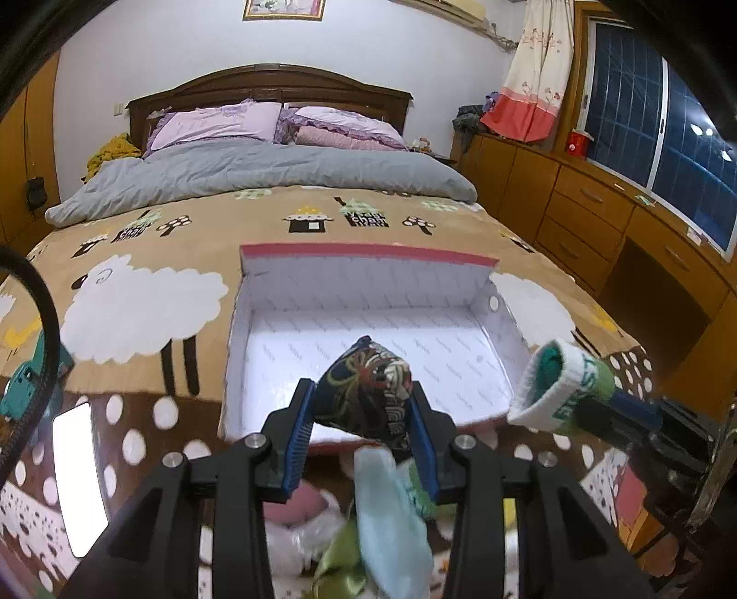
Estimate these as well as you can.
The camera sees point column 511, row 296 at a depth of 45.0 centimetres.
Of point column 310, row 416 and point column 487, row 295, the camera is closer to point column 310, row 416.
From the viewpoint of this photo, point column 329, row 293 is 30.6 centimetres away.
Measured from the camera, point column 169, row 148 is 96.5 centimetres away.
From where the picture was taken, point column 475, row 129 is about 165.2 centimetres away.
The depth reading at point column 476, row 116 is 160.7 centimetres.
